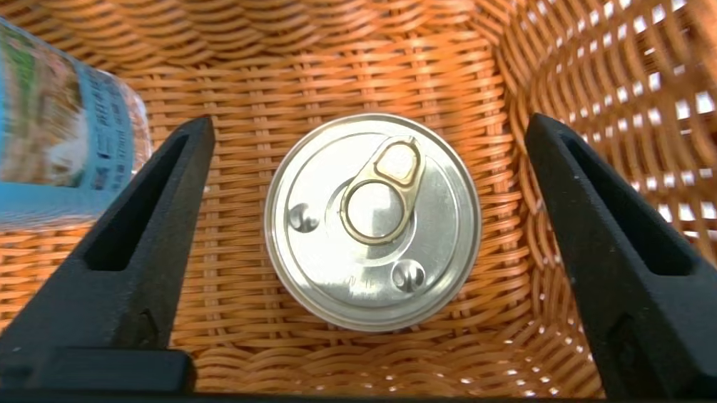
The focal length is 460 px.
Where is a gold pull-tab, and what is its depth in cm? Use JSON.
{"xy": [372, 222], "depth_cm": 14.5}
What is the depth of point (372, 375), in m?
0.160
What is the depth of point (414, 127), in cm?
14.5
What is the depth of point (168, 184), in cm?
9.8
